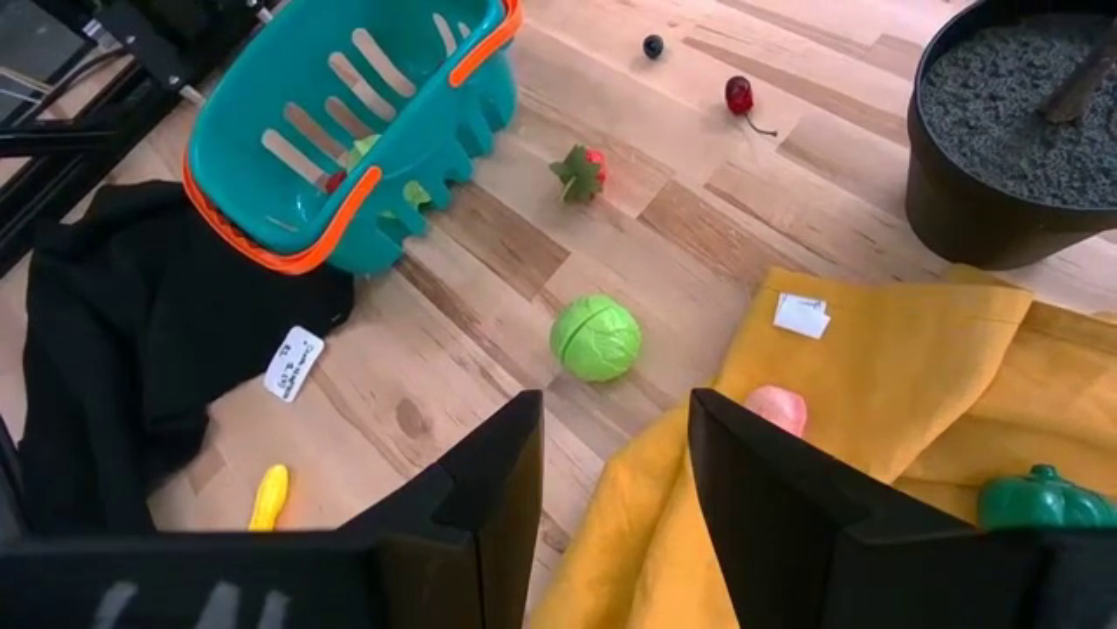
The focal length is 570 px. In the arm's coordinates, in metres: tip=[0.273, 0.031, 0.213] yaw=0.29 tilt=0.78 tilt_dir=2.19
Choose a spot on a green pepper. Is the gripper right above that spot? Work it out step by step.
Green pepper: pixel (1037, 498)
Going straight down, the gripper lands at: (716, 493)
Gap right in the picture: about 0.135 m
Gap up in the picture: about -0.008 m
Picture right, in the arm's axes = (cos(yaw), sin(yaw)) = (cos(0.29), sin(0.29)) = (0.958, 0.286)
Picture up, in the arm's axes = (-sin(yaw), cos(yaw)) = (-0.286, 0.958)
Move = gap right * picture right + gap up * picture up = 0.135 * (0.958, 0.286) + (-0.008) * (-0.286, 0.958) = (0.132, 0.031) m
Goal = tip + move = (0.273, 0.031) + (0.132, 0.031) = (0.405, 0.062) m
Length of the move = sqrt(0.132^2 + 0.031^2) = 0.136 m
Lined up (within 0.02 m)? 0.136 >= 0.02, so no
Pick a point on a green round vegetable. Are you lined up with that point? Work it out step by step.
Green round vegetable: pixel (596, 331)
Going straight down, the gripper lands at: (716, 493)
Gap right in the picture: about -0.055 m
Gap up in the picture: about 0.085 m
Picture right, in the arm's axes = (cos(yaw), sin(yaw)) = (cos(0.29), sin(0.29)) = (0.958, 0.286)
Picture up, in the arm's axes = (-sin(yaw), cos(yaw)) = (-0.286, 0.958)
Move = gap right * picture right + gap up * picture up = -0.055 * (0.958, 0.286) + 0.085 * (-0.286, 0.958) = (-0.077, 0.066) m
Goal = tip + move = (0.273, 0.031) + (-0.077, 0.066) = (0.196, 0.097) m
Length of the move = sqrt((-0.077)^2 + 0.066^2) = 0.101 m
Lined up (within 0.02 m)? 0.101 >= 0.02, so no
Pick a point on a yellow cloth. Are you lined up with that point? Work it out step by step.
Yellow cloth: pixel (955, 376)
Going straight down, the gripper lands at: (716, 493)
Gap right in the picture: about 0.117 m
Gap up in the picture: about 0.047 m
Picture right, in the arm's axes = (cos(yaw), sin(yaw)) = (cos(0.29), sin(0.29)) = (0.958, 0.286)
Picture up, in the arm's axes = (-sin(yaw), cos(yaw)) = (-0.286, 0.958)
Move = gap right * picture right + gap up * picture up = 0.117 * (0.958, 0.286) + 0.047 * (-0.286, 0.958) = (0.099, 0.078) m
Goal = tip + move = (0.273, 0.031) + (0.099, 0.078) = (0.372, 0.109) m
Length of the move = sqrt(0.099^2 + 0.078^2) = 0.126 m
Lined up (within 0.02 m)? 0.126 >= 0.02, so no
